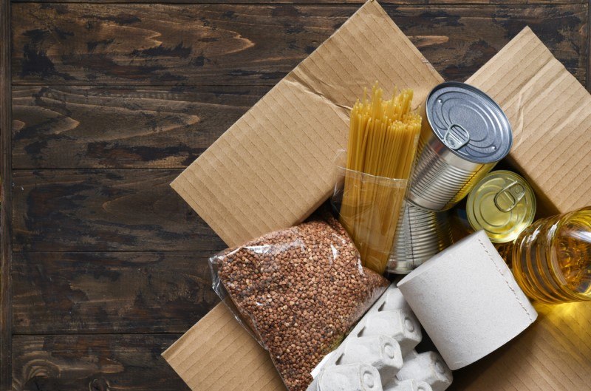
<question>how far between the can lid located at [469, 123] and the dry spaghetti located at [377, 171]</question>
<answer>0.080 metres</answer>
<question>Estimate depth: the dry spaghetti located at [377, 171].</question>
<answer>0.590 metres</answer>
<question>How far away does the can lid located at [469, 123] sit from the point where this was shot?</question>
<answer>0.585 metres</answer>
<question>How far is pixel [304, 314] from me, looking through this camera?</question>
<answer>0.600 metres</answer>
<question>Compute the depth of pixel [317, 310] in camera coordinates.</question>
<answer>0.601 metres</answer>
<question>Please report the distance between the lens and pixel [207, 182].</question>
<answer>0.603 metres</answer>
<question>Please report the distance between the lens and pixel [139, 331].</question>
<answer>0.819 metres</answer>
